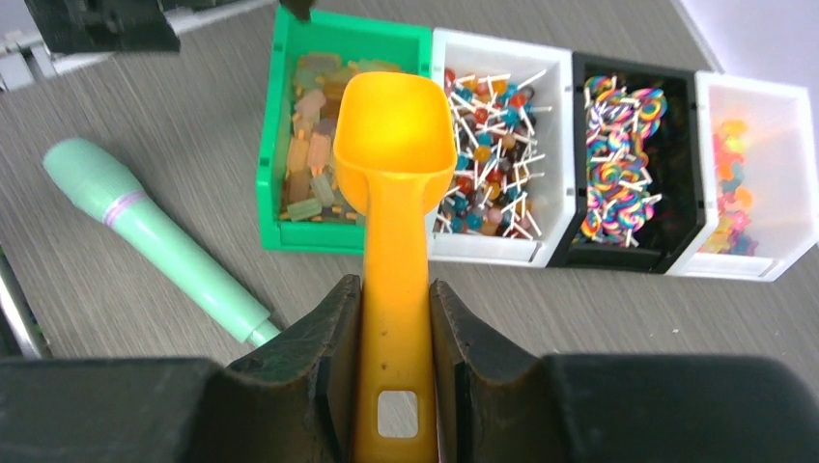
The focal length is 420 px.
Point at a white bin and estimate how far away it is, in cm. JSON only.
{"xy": [772, 105], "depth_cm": 39.6}
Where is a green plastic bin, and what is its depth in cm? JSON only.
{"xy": [356, 38], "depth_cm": 33.2}
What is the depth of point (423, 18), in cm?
41.9
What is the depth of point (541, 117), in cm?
37.4
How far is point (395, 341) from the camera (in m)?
0.12
